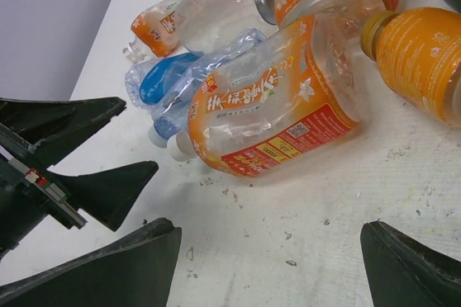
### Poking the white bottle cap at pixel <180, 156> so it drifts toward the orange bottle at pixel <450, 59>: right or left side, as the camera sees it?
Left.

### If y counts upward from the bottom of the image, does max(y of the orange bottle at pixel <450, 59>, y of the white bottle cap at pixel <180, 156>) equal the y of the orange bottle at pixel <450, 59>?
Yes.

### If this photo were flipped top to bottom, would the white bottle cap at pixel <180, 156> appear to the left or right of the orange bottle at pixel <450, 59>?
Left.

